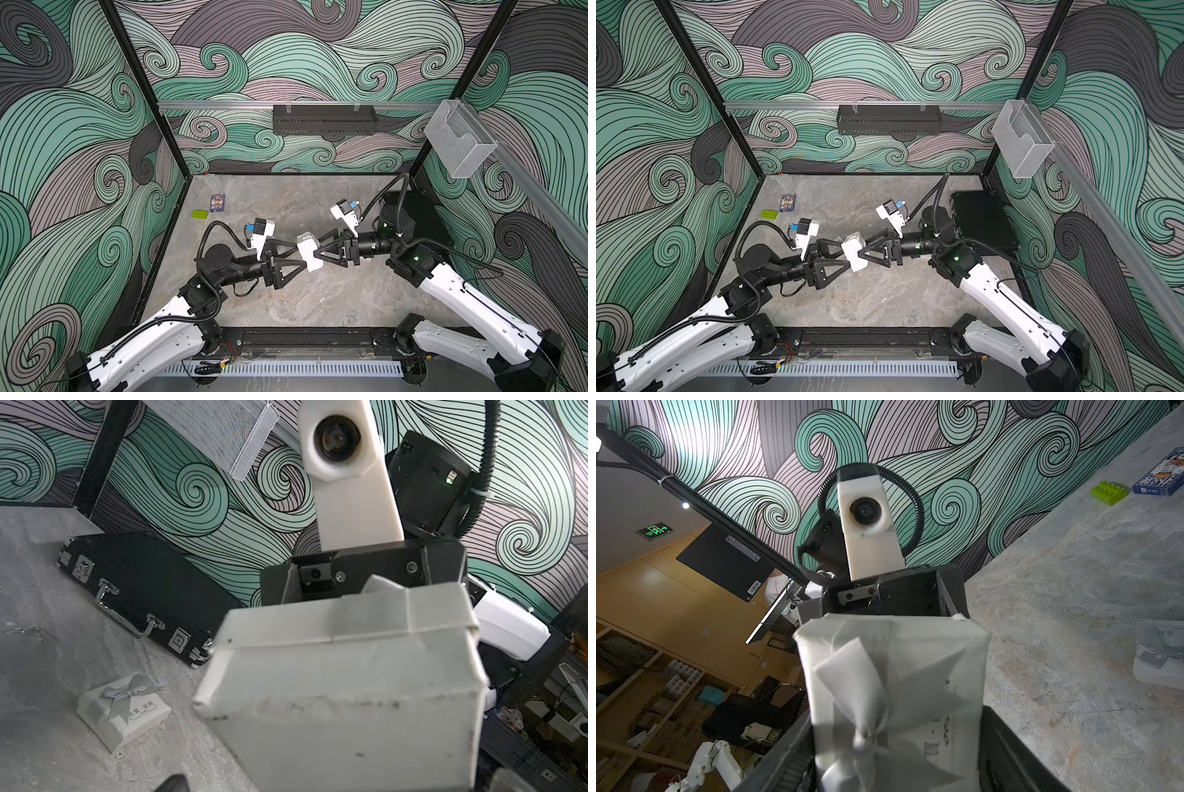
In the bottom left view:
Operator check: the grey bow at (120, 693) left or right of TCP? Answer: Left, no doubt.
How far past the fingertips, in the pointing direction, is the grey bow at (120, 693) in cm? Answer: Something like 24.7 centimetres.
